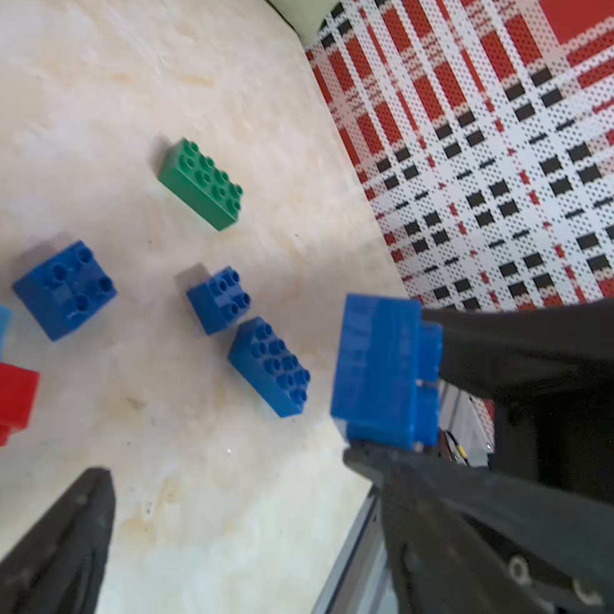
[request] In the hand cam, gripper up or down to aim squarely at the blue square brick at (x=382, y=372)?
[A] up
[B] down
[reply] A
[request] the long blue brick at (x=269, y=369) less than 5 inches from the end effector fingertips
[A] Yes
[B] No
[reply] B
[request] What's the approach-axis offset to the blue square brick at (x=382, y=372) from the fingertips? I need it in inches.
[reply] 0.7 inches.
